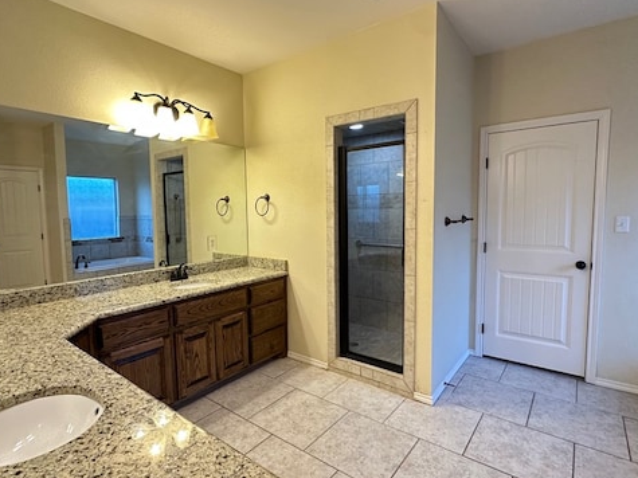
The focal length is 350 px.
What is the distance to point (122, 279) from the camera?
2.64 m

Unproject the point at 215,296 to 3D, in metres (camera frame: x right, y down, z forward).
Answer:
(-0.76, 0.42, 2.63)

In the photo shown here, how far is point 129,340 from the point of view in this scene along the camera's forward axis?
7.04 feet

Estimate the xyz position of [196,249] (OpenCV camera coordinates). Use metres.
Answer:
(-1.08, 0.09, 3.17)

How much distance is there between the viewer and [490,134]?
3016 mm

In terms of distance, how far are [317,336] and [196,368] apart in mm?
1028

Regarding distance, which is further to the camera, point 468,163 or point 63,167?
point 468,163

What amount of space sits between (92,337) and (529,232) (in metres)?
3.21

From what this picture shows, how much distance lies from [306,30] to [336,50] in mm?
280

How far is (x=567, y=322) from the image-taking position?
2.79 metres

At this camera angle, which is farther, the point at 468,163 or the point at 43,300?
the point at 468,163

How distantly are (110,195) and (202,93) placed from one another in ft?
3.75

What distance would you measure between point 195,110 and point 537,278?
318 centimetres

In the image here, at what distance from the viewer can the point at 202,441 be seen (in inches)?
33.9

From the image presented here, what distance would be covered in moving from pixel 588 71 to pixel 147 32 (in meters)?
3.25

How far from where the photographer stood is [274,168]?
127 inches

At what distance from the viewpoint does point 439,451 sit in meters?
1.99

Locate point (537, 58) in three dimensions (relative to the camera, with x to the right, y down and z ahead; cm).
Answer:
(174, -143, 277)

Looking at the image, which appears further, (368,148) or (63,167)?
(368,148)

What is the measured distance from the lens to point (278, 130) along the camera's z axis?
10.4ft

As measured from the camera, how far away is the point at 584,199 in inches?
104
